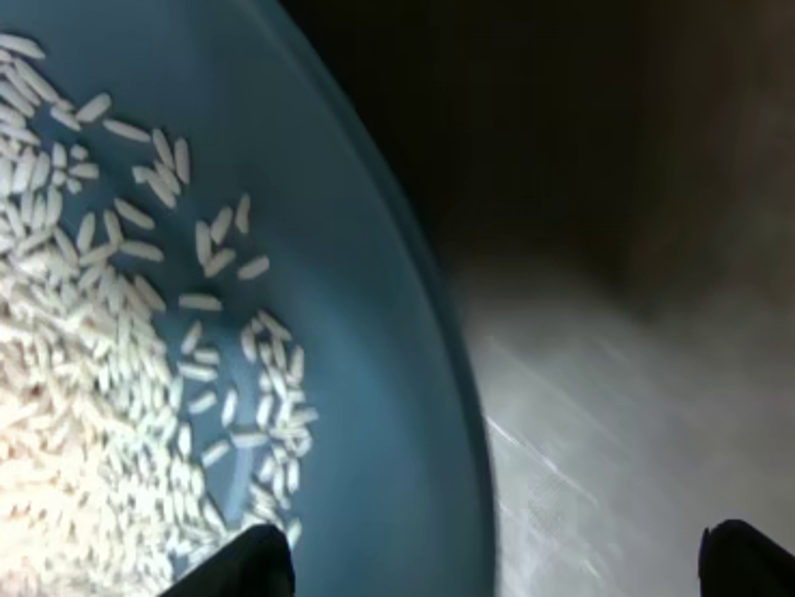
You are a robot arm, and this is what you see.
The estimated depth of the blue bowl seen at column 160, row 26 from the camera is 10.7 cm.
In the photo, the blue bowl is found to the left of the gripper.
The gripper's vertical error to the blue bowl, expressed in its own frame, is 6.4 cm up.
